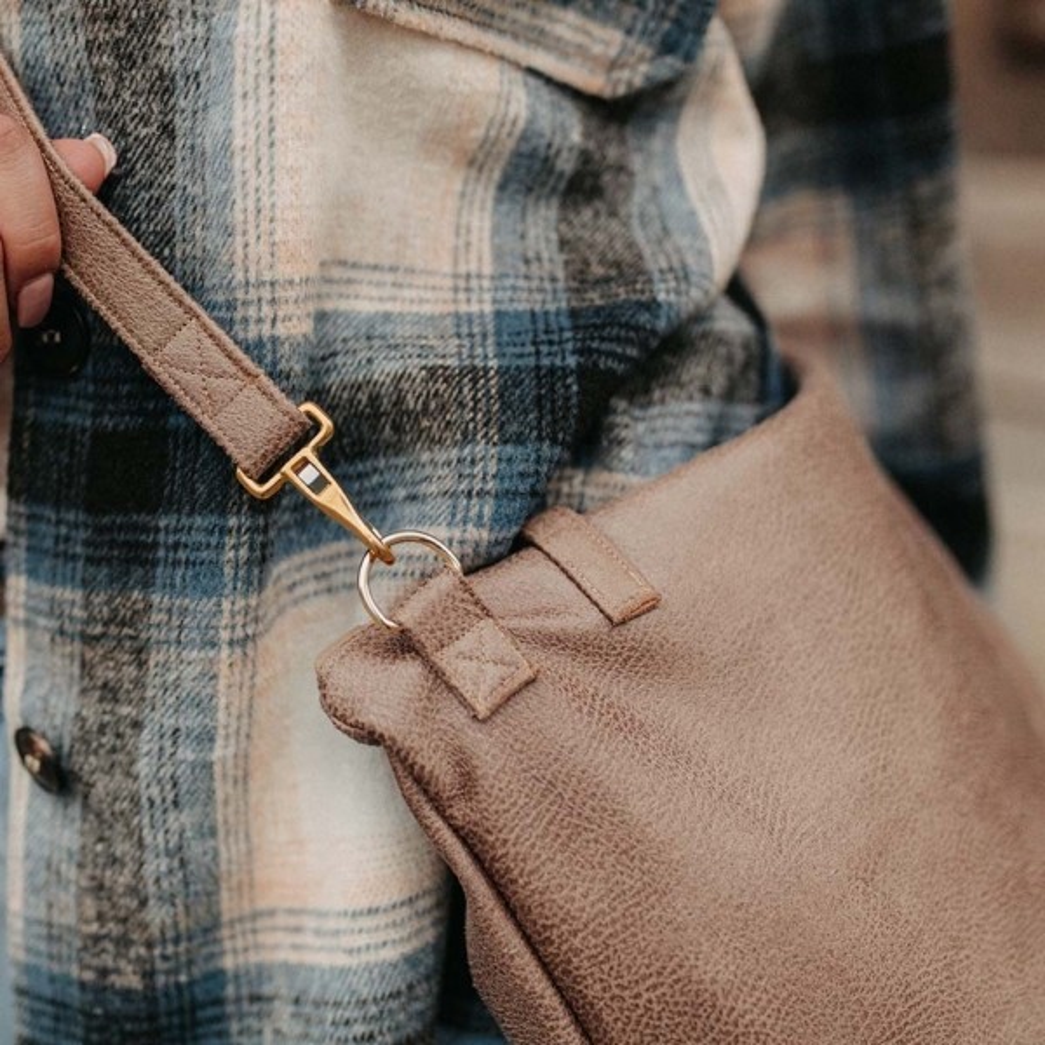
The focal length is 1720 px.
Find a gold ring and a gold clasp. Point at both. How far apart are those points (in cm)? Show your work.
Gold ring: pixel (375, 558), depth: about 40.2 cm
Gold clasp: pixel (319, 486), depth: about 39.9 cm
Difference in the image plane: about 2.1 cm
Depth difference = 40.2 - 39.9 = 0.3 cm
Total distance = sqrt(difference in the image plane^2 + depth difference^2) = sqrt(2.1^2 + 0.3^2) = 2.1 cm
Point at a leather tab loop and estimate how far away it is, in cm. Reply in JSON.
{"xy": [465, 643], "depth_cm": 38.7}
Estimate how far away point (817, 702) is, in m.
0.420
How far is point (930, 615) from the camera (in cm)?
45.3
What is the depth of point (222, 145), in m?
0.400
